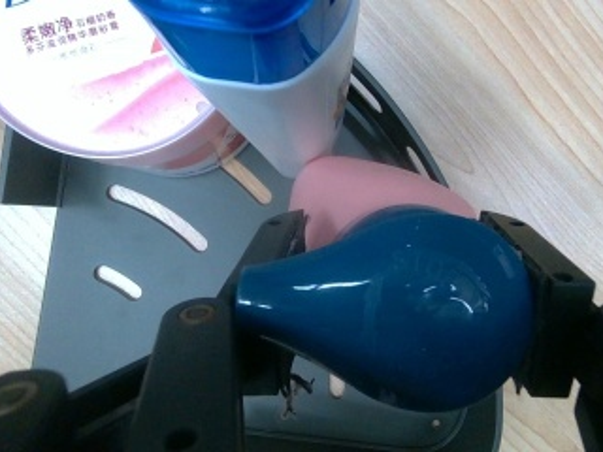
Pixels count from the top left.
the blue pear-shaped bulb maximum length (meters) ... 0.055
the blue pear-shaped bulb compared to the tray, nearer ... blue pear-shaped bulb
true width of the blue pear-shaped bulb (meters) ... 0.036
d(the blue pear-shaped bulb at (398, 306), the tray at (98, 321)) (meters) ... 0.191
